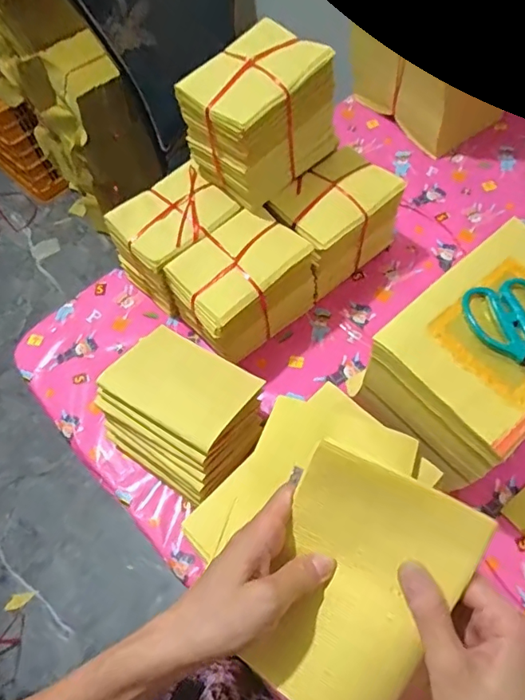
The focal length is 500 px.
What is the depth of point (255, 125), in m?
0.599
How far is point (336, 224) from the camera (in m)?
0.694
